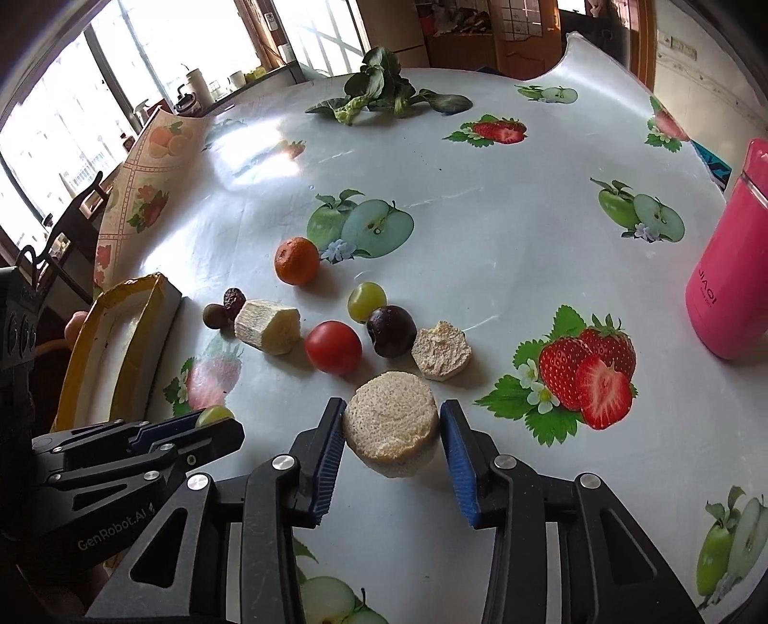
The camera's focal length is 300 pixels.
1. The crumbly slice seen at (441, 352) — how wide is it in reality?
About 28 millimeters.
